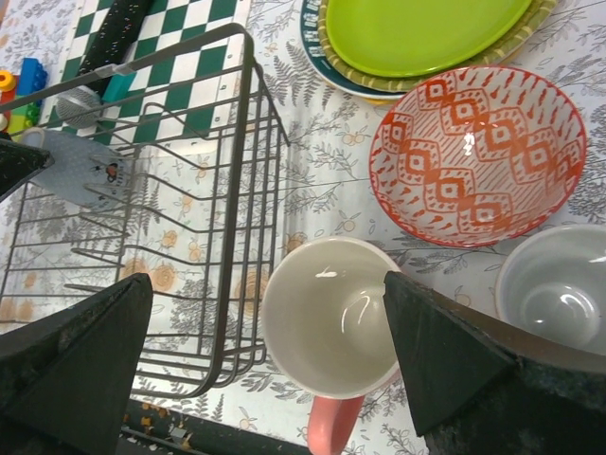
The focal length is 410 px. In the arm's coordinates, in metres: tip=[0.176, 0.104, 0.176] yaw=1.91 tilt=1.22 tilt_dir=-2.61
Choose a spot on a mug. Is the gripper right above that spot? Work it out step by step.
Mug: pixel (325, 321)
Going straight down, the gripper lands at: (375, 318)
Offset right in the picture ≈ -0.025 m
Offset up in the picture ≈ -0.003 m
Picture right, in the arm's axes = (cos(yaw), sin(yaw)) = (cos(1.91), sin(1.91)) = (-0.333, 0.943)
Picture up, in the arm's axes = (-sin(yaw), cos(yaw)) = (-0.943, -0.333)
Move = offset right · picture right + offset up · picture up = -0.025 · (-0.333, 0.943) + (-0.003) · (-0.943, -0.333) = (0.011, -0.023) m
Goal = tip + move = (0.176, 0.104) + (0.011, -0.023) = (0.187, 0.081) m
Distance to move = √(0.011² + (-0.023)²) = 0.025 m
Lined up (within 0.02 m)? 0.025 ≥ 0.02, so no
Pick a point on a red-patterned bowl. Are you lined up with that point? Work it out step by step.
Red-patterned bowl: pixel (478, 146)
Going straight down, the gripper lands at: (375, 318)
Offset right in the picture ≈ 0.080 m
Offset up in the picture ≈ 0.115 m
Picture right, in the arm's axes = (cos(yaw), sin(yaw)) = (cos(1.91), sin(1.91)) = (-0.333, 0.943)
Picture up, in the arm's axes = (-sin(yaw), cos(yaw)) = (-0.943, -0.333)
Move = offset right · picture right + offset up · picture up = 0.080 · (-0.333, 0.943) + 0.115 · (-0.943, -0.333) = (-0.135, 0.037) m
Goal = tip + move = (0.176, 0.104) + (-0.135, 0.037) = (0.041, 0.141) m
Distance to move = √((-0.135)² + 0.037²) = 0.140 m
Lined up (within 0.02 m)? 0.140 ≥ 0.02, so no
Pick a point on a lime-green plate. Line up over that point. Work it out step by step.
Lime-green plate: pixel (400, 38)
Going straight down, the gripper lands at: (375, 318)
Offset right in the picture ≈ 0.040 m
Offset up in the picture ≈ 0.201 m
Picture right, in the arm's axes = (cos(yaw), sin(yaw)) = (cos(1.91), sin(1.91)) = (-0.333, 0.943)
Picture up, in the arm's axes = (-sin(yaw), cos(yaw)) = (-0.943, -0.333)
Move = offset right · picture right + offset up · picture up = 0.040 · (-0.333, 0.943) + 0.201 · (-0.943, -0.333) = (-0.203, -0.029) m
Goal = tip + move = (0.176, 0.104) + (-0.203, -0.029) = (-0.027, 0.075) m
Distance to move = √((-0.203)² + (-0.029)²) = 0.205 m
Already lined up (within 0.02 m)? 0.205 ≥ 0.02, so no
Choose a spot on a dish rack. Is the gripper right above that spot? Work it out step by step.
Dish rack: pixel (57, 250)
Going straight down, the gripper lands at: (375, 318)
Offset right in the picture ≈ -0.379 m
Offset up in the picture ≈ 0.098 m
Picture right, in the arm's axes = (cos(yaw), sin(yaw)) = (cos(1.91), sin(1.91)) = (-0.333, 0.943)
Picture up, in the arm's axes = (-sin(yaw), cos(yaw)) = (-0.943, -0.333)
Move = offset right · picture right + offset up · picture up = -0.379 · (-0.333, 0.943) + 0.098 · (-0.943, -0.333) = (0.034, -0.390) m
Goal = tip + move = (0.176, 0.104) + (0.034, -0.390) = (0.210, -0.286) m
Distance to move = √(0.034² + (-0.390)²) = 0.391 m
Lined up (within 0.02 m)? 0.391 ≥ 0.02, so no
